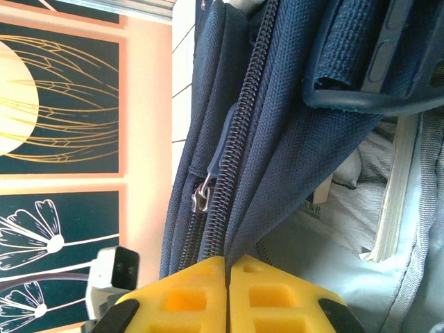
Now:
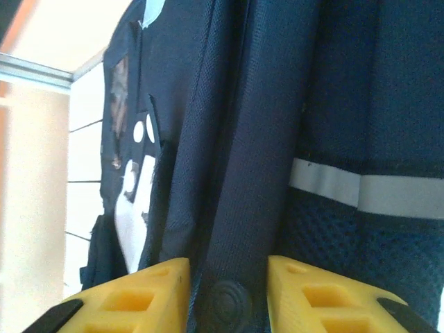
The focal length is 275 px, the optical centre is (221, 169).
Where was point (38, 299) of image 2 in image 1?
[153, 200]
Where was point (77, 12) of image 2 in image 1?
out of view
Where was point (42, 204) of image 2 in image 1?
[153, 121]
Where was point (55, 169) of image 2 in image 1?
[163, 92]
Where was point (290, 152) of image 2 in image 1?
moved
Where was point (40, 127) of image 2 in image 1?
[150, 55]
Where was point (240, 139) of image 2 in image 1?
moved
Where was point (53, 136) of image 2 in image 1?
[161, 62]
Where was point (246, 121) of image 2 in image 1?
moved
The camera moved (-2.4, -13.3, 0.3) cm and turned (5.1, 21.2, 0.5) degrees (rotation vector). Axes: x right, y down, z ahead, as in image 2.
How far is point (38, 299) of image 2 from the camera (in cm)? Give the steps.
Match in image 1: (153, 200)
Lens distortion: small
With the camera's turn undone = (153, 200) rotated by (-5.1, -21.2, -0.5) degrees = (26, 235)
Disparity in y = 235 − 299 = -64 px
Pixels from centre = 235 − 169 = 66 px
Depth = (focal length × move down − pixels from centre × move ahead) ÷ disparity = (275 × (-13.3) − 66 × 0.3) ÷ (-64) = (-3657.5 − 19.8) ÷ (-64) = -3677.3 ÷ (-64) = 57.5 cm
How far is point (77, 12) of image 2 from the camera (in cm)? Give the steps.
Match in image 1: out of view, so can't triangulate
Estimated depth ≈ 37.5 cm
